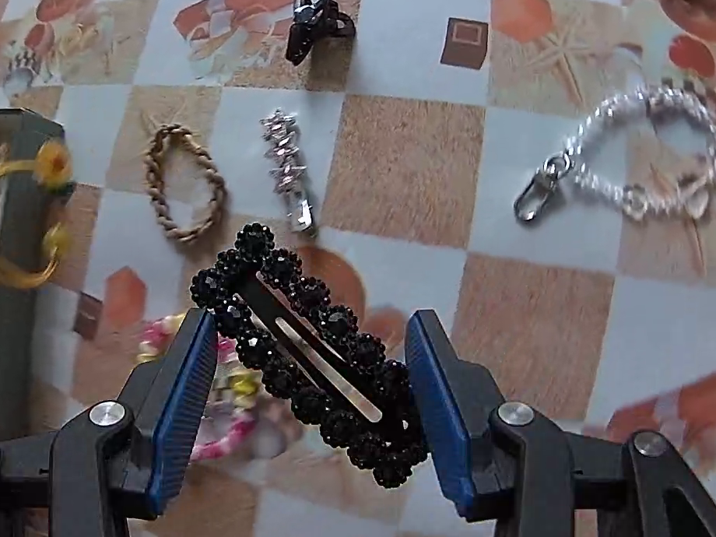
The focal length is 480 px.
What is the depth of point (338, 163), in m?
0.215
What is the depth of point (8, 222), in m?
0.251
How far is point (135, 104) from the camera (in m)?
0.263
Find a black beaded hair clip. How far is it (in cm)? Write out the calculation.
Pixel: (289, 344)
Endpoints: (280, 398), (356, 322)
Span in pixels = √((356 - 280)² + (398 - 322)²) = 107 px
Real span ≈ 2.8 cm
Depth = focal length × real span / span in pixels = 480 × 2.8 / 107 = 12.6 cm
